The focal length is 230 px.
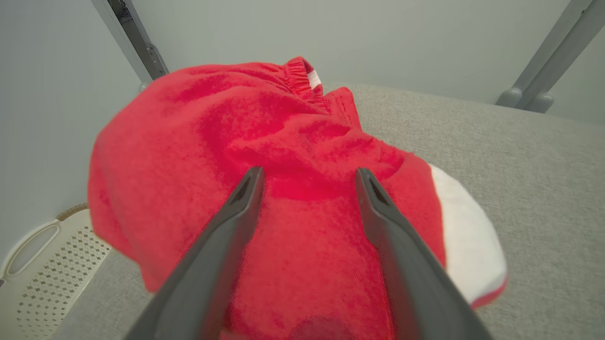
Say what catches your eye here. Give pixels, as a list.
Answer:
- cream perforated basket [38,268]

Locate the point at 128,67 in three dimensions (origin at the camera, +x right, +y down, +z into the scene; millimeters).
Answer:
(-357, -197, 462)

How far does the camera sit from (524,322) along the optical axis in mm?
125

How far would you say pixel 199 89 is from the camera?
14.0 centimetres

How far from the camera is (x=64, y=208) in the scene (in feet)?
1.369

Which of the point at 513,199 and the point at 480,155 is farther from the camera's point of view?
the point at 480,155

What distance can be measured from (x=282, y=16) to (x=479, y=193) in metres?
0.509

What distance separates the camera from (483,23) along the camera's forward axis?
40.1cm

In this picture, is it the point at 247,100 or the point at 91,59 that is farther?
the point at 91,59

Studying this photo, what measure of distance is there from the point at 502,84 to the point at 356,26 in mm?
329

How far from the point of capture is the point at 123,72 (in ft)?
1.494

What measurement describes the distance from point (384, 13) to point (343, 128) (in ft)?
1.388

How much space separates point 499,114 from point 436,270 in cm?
28.6

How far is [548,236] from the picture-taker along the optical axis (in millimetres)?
156

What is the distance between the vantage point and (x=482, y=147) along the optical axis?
8.51 inches

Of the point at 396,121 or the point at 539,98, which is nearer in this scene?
the point at 396,121

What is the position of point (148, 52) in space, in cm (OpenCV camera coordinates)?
(-45.7, -33.2, 67.1)

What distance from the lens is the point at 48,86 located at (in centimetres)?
35.0
